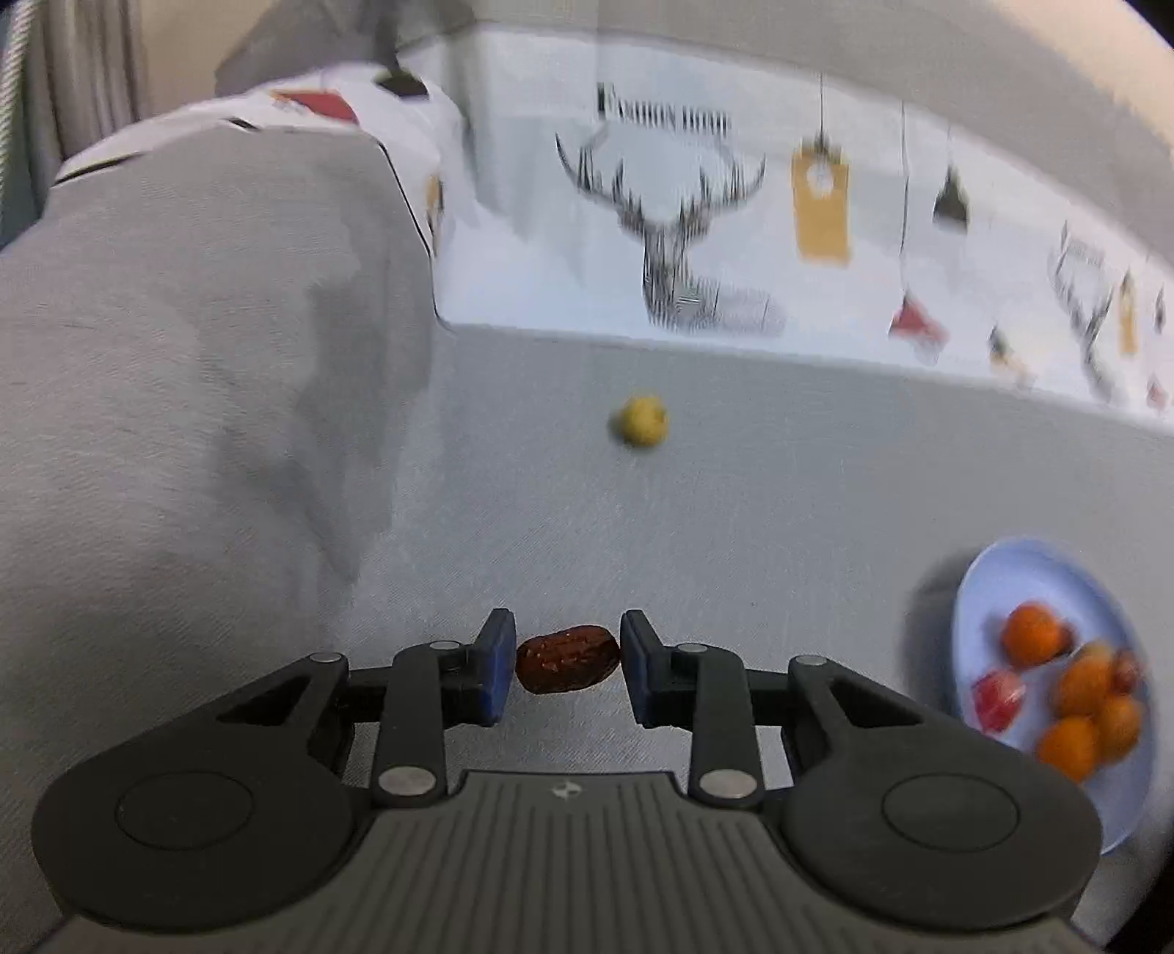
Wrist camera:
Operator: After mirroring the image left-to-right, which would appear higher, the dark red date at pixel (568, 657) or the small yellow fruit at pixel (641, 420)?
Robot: The small yellow fruit
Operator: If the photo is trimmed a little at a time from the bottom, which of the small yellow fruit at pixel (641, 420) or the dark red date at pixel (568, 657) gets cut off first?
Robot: The dark red date
